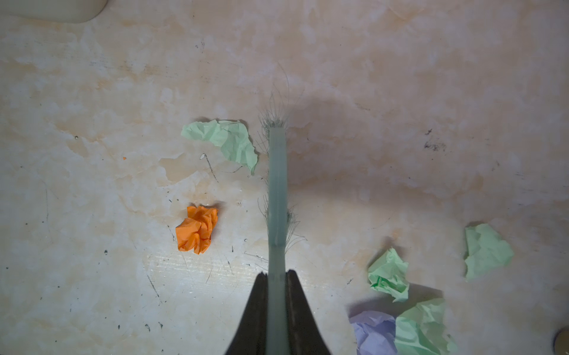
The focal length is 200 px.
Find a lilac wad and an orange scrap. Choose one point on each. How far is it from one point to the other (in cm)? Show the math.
Lilac wad: pixel (374, 332), depth ≈ 20.7 cm
Orange scrap: pixel (197, 228), depth ≈ 20.7 cm
Offset across the image ≈ 21.0 cm
Depth offset = 20.7 - 20.7 = 0.0 cm
Straight-line distance = √(offset across the image² + depth offset²) = √(21.0² + 0.0²) = 21.0 cm
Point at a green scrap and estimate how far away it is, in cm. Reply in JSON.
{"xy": [224, 141], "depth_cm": 22.2}
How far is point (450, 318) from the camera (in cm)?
22.6
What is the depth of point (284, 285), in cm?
8.1
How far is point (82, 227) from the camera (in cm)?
22.0
